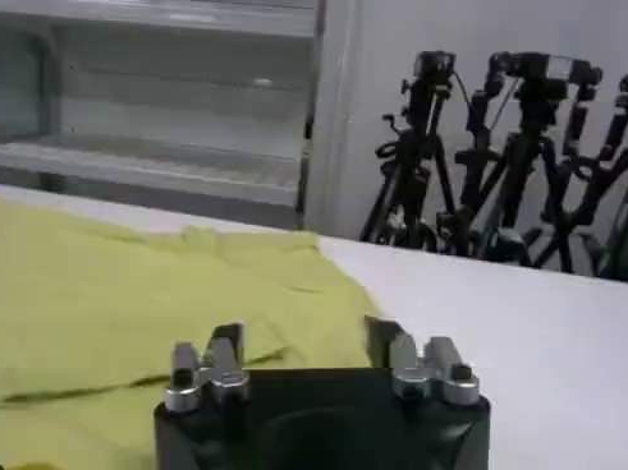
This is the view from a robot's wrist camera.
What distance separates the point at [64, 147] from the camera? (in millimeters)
Approximately 1189 millimeters.
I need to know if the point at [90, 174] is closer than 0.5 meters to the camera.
No
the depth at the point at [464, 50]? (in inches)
It's about 52.7 inches away.
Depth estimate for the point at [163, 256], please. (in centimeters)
I'd say 41.1 centimeters.
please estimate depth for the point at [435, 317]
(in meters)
Close to 0.359 meters.
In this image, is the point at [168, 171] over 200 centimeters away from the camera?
No
